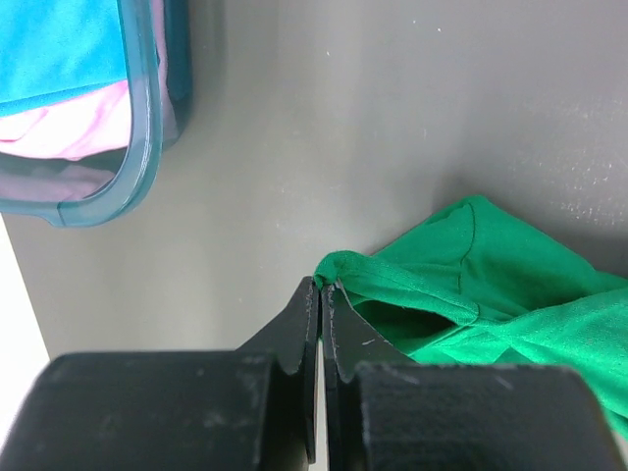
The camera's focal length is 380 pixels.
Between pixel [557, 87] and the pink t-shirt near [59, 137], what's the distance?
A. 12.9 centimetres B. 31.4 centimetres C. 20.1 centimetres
B. 31.4 centimetres
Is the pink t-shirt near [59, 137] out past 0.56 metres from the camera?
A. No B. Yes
A. No
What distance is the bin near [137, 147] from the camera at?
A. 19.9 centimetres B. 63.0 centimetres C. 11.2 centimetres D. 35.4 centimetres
A. 19.9 centimetres
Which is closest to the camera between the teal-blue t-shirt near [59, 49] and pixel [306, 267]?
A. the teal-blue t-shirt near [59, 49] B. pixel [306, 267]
A. the teal-blue t-shirt near [59, 49]
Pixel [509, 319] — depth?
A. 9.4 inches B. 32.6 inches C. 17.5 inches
A. 9.4 inches
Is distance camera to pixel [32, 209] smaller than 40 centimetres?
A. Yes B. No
A. Yes
